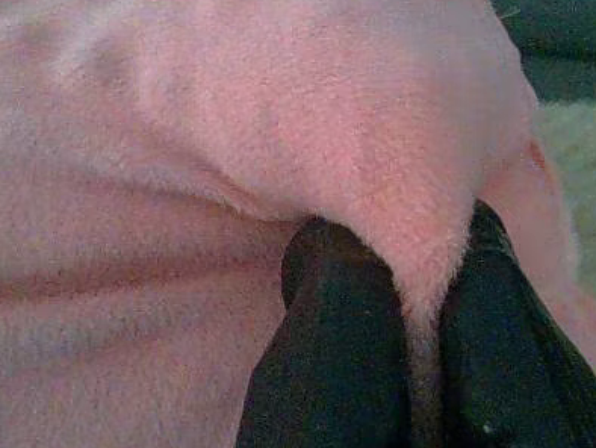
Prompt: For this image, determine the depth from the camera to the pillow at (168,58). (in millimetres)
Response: 99 millimetres

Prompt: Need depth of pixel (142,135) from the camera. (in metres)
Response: 0.096 metres

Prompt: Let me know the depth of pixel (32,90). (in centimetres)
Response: 10.1 centimetres

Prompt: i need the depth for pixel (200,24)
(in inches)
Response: 3.9 inches

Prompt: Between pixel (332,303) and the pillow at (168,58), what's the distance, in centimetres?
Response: 5.4 centimetres

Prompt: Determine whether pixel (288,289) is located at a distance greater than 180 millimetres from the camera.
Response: no

